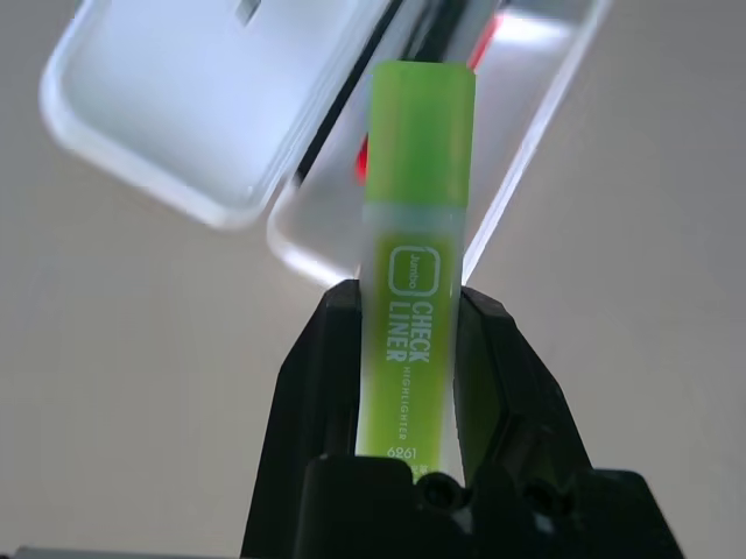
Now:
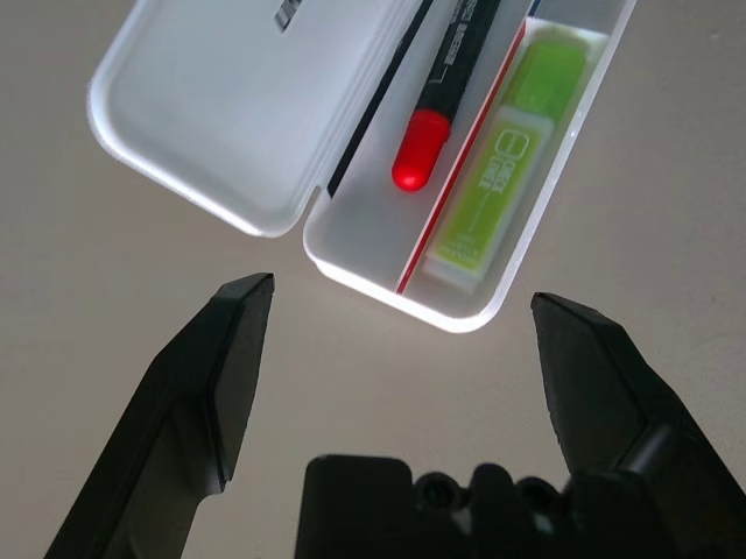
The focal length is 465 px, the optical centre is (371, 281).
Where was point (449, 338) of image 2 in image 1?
hidden
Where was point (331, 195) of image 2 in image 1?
[297, 187]
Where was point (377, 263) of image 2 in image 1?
[340, 253]
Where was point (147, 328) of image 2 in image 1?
[118, 312]
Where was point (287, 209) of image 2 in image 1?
[252, 197]
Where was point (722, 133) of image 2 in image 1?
[685, 131]
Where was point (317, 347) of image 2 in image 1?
[281, 334]
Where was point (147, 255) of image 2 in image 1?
[119, 239]
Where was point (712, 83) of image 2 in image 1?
[679, 80]
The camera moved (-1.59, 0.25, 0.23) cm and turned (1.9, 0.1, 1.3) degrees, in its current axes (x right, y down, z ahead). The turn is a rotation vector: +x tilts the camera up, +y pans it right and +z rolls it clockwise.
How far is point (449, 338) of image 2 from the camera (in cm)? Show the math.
Match in image 1: hidden, so can't triangulate
Depth by eye ≈ 18.6 cm
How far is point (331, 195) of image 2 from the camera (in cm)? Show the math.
Match in image 1: (297, 187)
Lens distortion: small
With the camera's turn undone = (297, 187) rotated by (-1.9, -0.1, -1.3) degrees = (295, 205)
Parallax in x = 295 − 331 = -36 px
Pixels from centre = 295 − 371 = -76 px
Depth = (focal length × move right − pixels from centre × move ahead) ÷ parallax = (465 × (-1.59) − (-76) × 0.23) ÷ (-36) = (-739.35 − (-17.48)) ÷ (-36) = -721.87 ÷ (-36) = 20.1 cm
